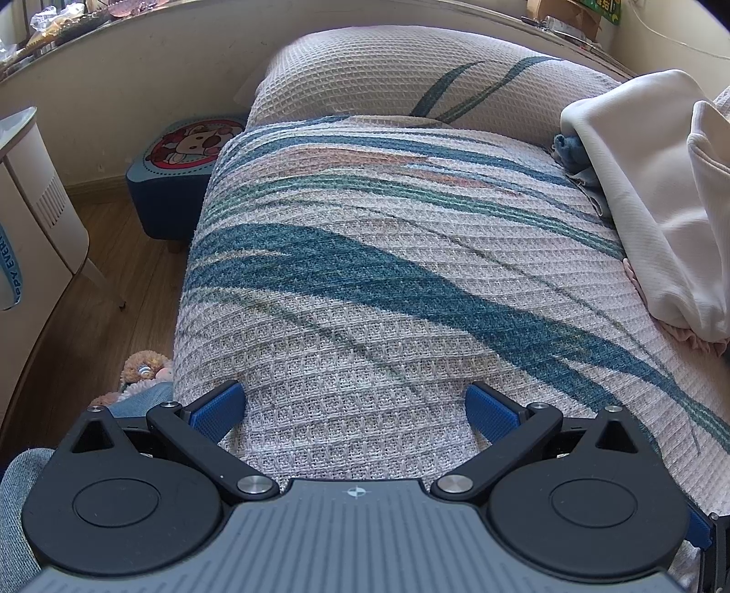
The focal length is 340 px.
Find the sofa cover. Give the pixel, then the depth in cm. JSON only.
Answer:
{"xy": [365, 283], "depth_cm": 16.6}

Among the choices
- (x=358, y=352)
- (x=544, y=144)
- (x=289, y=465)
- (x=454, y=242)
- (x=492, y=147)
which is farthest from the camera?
(x=544, y=144)

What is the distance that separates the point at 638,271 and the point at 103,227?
105.5cm

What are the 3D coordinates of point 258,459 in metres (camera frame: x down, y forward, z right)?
(0.064, 0.127, -0.039)

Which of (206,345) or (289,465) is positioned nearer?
(289,465)

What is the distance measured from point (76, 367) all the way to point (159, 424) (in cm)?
66.8

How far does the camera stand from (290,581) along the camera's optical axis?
0.118 feet

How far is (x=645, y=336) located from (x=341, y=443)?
0.219 m

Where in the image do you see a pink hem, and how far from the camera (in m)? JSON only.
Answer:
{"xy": [639, 283], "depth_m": 0.200}

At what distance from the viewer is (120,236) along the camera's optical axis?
0.707 meters

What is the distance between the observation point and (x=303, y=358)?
14.7 centimetres

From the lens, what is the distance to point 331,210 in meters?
0.191

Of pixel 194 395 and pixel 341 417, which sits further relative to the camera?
pixel 194 395

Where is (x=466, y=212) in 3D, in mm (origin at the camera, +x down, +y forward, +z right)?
(-60, 208, 73)

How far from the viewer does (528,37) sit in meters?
0.471

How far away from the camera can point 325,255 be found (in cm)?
17.4

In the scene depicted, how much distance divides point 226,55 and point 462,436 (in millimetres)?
745

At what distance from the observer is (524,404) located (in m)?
0.140

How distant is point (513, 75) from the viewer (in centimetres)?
31.6
